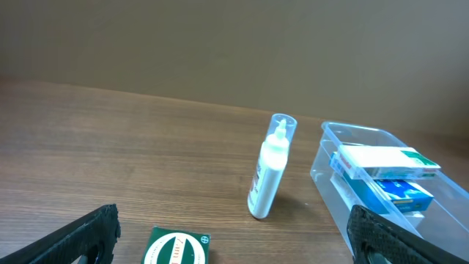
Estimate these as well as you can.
Input: If this image were a map with north pointing down, which of the green pack or the white bottle at pixel 281,132 would lie further north?
Output: the green pack
Input: If the photo is trimmed a little at a time from the bottom, which of the white bottle at pixel 281,132 or the green pack gets cut off first?
Output: the green pack
Input: A speaker who always confuses left and right asks for 'the left one' of the white bottle at pixel 281,132 and the green pack in this picture. Which do they actually want, the white bottle at pixel 281,132 or the green pack?
Output: the white bottle
Input: To centre the container at pixel 438,224 in a zoomed-in view, which direction should the image itself be dragged, left or right?
Output: left
Input: Seen from the camera, does reaching the white bottle at pixel 281,132 from its right put the hand between the green pack and the white bottle at pixel 281,132?
Output: no
